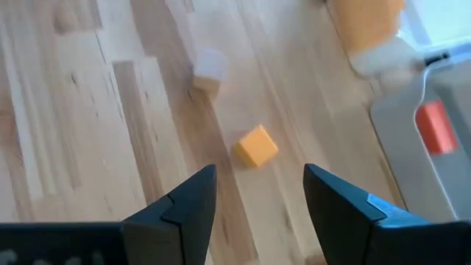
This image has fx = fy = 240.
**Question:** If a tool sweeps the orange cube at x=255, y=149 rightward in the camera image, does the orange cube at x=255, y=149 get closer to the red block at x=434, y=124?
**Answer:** Yes

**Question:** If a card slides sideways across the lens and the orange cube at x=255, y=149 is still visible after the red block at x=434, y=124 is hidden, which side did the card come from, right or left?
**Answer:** Right

